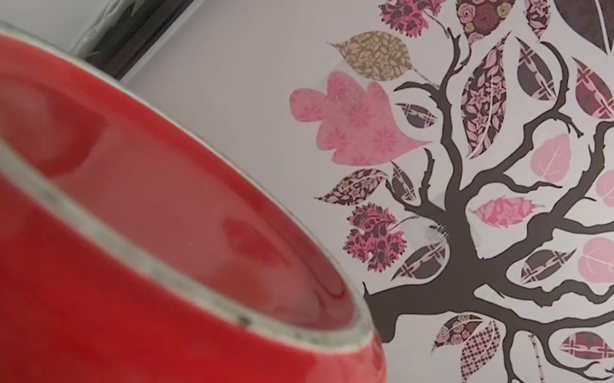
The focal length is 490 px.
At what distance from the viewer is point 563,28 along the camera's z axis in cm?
56.3

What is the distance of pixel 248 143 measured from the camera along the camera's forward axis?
678 mm

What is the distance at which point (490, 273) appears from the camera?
0.600 m

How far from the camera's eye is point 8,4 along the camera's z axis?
1.907 ft

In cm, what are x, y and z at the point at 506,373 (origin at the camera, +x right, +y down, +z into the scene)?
(26.9, 22.8, 60.3)

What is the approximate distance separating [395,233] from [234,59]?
306mm

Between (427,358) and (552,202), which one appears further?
(427,358)

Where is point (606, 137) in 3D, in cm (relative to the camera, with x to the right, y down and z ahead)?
(37.0, -6.3, 55.4)

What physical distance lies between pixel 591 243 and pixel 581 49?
0.736 feet

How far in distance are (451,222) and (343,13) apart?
0.946 ft

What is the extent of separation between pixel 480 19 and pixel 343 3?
174 mm

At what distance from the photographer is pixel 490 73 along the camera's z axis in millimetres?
589

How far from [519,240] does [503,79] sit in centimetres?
19.1

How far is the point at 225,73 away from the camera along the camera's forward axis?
684 millimetres

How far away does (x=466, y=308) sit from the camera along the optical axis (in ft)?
2.001

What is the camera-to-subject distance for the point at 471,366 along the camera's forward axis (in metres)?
0.613

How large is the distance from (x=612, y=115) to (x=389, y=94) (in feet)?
0.904

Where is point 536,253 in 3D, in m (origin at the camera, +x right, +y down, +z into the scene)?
(0.297, 0.074, 0.584)

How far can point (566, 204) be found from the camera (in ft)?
1.873

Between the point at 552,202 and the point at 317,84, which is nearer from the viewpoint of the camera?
the point at 552,202
